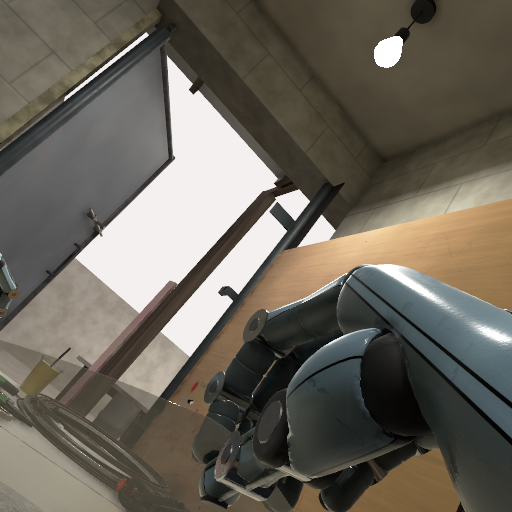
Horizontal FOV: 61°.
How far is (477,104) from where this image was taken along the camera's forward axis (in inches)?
63.03

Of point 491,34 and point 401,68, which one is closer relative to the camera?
point 491,34

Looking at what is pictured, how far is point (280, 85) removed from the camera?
1.850m

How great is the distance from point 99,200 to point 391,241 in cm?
144.8

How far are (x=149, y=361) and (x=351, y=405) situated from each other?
38.094 feet

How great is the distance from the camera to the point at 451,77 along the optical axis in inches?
62.31

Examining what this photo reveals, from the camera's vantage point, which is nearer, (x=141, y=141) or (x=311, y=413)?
(x=311, y=413)

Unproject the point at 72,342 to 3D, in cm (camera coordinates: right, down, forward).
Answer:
(-434.2, 204.7, 1027.3)

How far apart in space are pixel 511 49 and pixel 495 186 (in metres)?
0.491

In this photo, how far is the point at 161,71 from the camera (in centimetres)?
186.8

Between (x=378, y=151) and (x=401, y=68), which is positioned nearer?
(x=401, y=68)

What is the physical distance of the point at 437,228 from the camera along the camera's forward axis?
1.057 metres

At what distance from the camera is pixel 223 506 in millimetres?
166

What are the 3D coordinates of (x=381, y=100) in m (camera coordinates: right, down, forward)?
(0.530, -0.657, 1.833)

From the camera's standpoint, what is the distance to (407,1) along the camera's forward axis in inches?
58.10

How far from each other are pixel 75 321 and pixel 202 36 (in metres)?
9.868

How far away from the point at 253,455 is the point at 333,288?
2.52 inches

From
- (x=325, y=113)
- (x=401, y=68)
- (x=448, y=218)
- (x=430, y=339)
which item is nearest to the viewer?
(x=430, y=339)

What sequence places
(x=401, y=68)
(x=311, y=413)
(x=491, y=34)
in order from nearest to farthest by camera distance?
(x=311, y=413), (x=491, y=34), (x=401, y=68)

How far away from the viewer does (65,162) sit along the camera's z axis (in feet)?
5.521

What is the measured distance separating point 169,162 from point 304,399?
8.034 ft

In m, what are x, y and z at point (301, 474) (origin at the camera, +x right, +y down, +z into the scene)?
(0.013, 0.064, 0.127)

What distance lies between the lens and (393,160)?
6.631 feet
